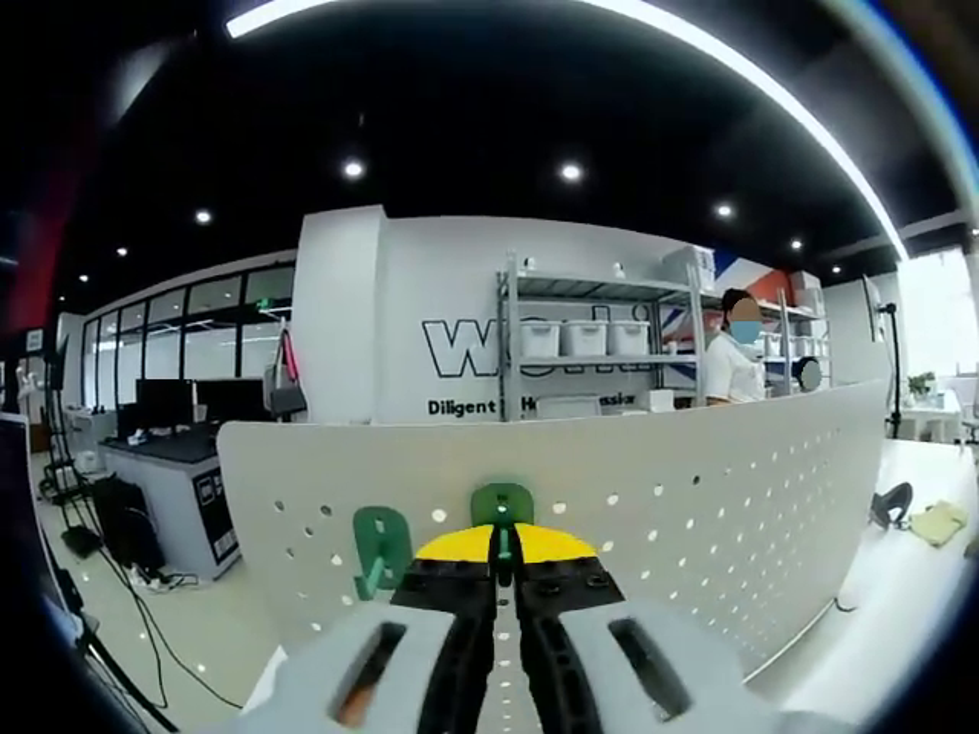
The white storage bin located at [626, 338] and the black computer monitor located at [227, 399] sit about 142.2 inches from each other.
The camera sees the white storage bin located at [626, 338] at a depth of 82.9 inches.
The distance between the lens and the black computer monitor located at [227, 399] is 92.8 inches.
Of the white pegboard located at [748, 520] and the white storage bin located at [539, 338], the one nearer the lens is the white pegboard.
